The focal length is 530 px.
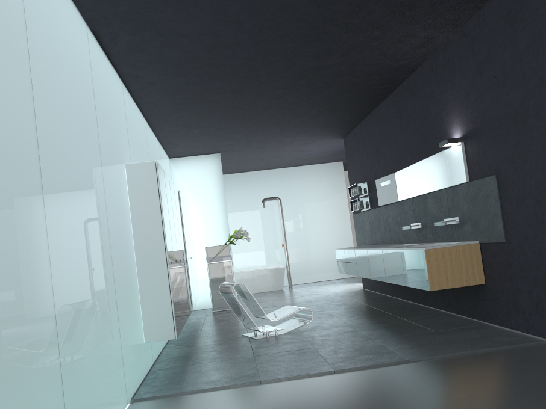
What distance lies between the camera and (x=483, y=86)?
6461 mm

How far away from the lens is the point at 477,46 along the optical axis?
649 centimetres

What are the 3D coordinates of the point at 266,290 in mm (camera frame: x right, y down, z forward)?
(-205, 2550, 15684)

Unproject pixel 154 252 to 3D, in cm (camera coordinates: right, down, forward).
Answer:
(-146, 59, 654)

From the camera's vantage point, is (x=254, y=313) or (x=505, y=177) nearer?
(x=505, y=177)

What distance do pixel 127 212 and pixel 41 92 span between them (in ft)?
9.49

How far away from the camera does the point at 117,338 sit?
5001mm

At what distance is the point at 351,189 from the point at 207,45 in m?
6.91

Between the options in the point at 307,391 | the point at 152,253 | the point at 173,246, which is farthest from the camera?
the point at 173,246

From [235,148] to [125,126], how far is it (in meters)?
6.07

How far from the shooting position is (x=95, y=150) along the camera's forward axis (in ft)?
16.6

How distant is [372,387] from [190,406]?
1667 millimetres

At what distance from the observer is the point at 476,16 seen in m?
6.43

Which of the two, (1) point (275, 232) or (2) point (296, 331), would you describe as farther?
(1) point (275, 232)

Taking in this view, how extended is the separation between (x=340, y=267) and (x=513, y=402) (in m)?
8.09

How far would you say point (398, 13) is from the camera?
6140 millimetres

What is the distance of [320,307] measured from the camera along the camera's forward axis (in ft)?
34.8

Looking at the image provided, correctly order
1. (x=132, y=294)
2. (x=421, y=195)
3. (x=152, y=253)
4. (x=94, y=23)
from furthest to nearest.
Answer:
(x=421, y=195)
(x=152, y=253)
(x=132, y=294)
(x=94, y=23)

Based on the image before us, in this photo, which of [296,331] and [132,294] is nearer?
[132,294]

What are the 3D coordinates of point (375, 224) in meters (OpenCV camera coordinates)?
(2.20, 0.42, 11.48)

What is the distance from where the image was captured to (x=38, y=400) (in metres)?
2.87

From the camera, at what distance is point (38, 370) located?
292 centimetres

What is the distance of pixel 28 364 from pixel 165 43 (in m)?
4.28
